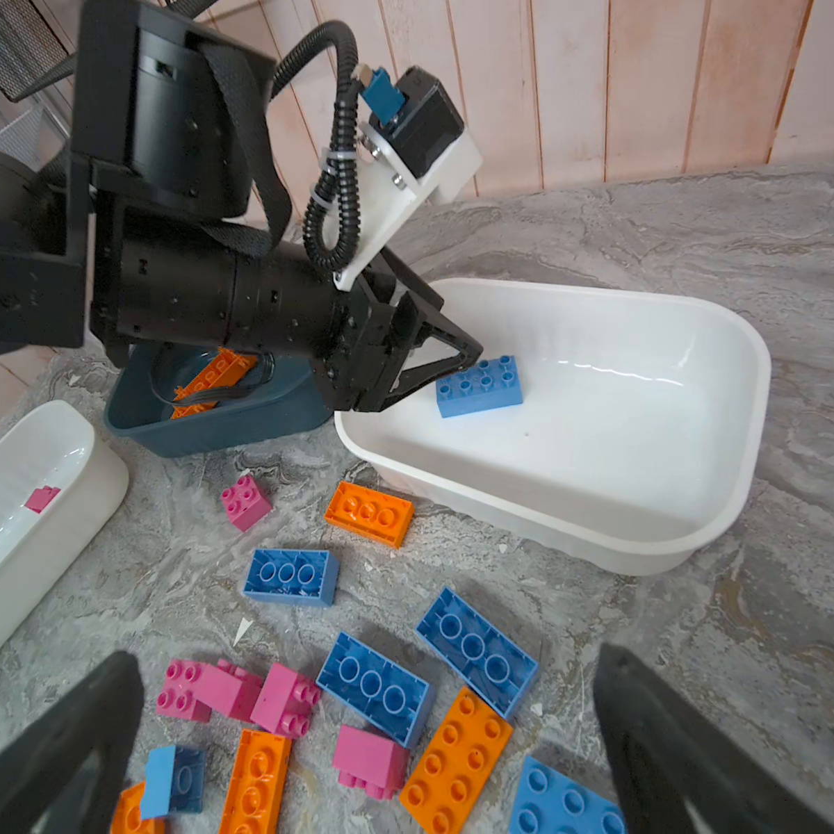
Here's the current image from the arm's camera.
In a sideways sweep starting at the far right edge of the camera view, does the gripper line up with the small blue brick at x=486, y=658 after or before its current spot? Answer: before
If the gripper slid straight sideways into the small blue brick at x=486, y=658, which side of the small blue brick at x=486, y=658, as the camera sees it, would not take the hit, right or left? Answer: right
